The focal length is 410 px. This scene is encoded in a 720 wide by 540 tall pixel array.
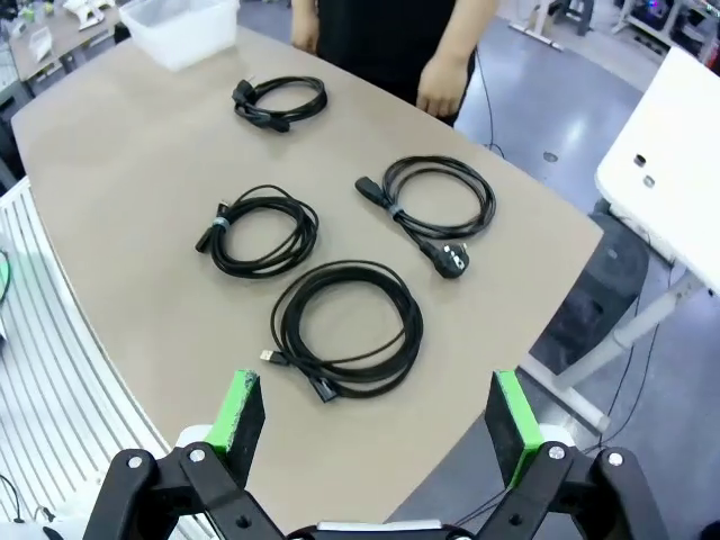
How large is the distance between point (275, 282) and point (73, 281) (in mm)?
303

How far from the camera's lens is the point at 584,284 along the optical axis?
1069 millimetres

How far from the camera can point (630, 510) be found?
0.214ft

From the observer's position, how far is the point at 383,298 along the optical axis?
46.6 centimetres

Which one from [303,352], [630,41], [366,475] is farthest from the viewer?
[630,41]

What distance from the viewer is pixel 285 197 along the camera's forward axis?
540mm

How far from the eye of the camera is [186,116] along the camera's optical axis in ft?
2.11

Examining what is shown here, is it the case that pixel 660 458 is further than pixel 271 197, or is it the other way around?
pixel 660 458

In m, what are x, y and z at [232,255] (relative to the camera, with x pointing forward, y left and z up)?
(0.493, 0.163, 0.031)

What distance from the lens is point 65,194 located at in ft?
1.83

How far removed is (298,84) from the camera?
682mm

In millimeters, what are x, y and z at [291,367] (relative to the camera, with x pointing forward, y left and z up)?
(423, 74, -93)

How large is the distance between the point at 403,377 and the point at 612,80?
10.396 ft

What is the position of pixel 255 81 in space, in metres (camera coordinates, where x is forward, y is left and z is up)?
(0.693, 0.201, 0.378)

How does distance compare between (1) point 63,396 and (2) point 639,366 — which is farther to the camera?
(2) point 639,366

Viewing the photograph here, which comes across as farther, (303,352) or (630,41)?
(630,41)

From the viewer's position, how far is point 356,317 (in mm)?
454

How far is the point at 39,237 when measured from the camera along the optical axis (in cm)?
69.7

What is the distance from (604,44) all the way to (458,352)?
3.83 metres

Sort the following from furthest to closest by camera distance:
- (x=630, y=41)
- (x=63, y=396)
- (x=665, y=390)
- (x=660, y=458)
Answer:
(x=630, y=41)
(x=665, y=390)
(x=660, y=458)
(x=63, y=396)

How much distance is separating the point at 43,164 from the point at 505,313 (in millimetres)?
850

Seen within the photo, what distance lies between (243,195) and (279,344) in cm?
23.1

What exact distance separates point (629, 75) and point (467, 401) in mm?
3431
